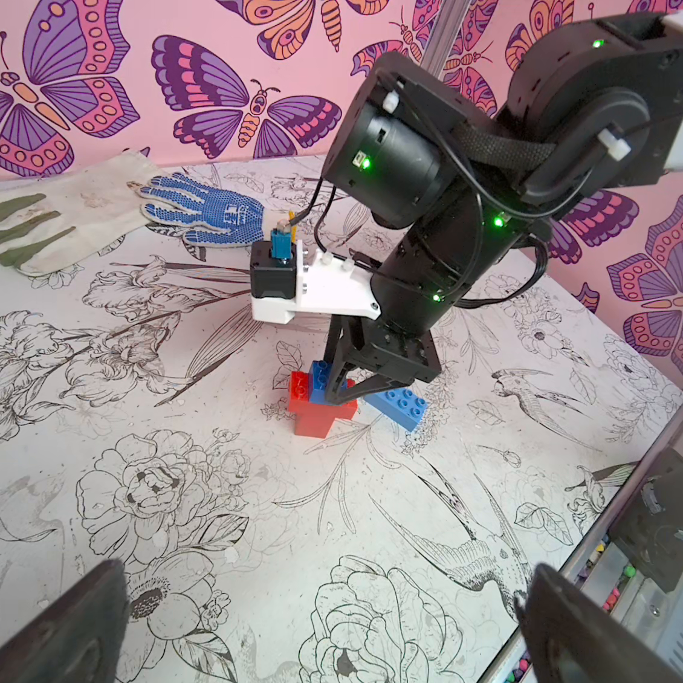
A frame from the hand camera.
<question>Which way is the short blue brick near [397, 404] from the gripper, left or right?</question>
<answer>Right.</answer>
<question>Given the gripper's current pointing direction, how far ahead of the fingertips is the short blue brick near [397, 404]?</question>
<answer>311mm.</answer>
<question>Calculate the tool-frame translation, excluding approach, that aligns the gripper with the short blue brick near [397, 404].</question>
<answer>70mm right, 156mm down.</answer>
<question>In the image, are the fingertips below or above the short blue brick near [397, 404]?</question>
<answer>Below.</answer>
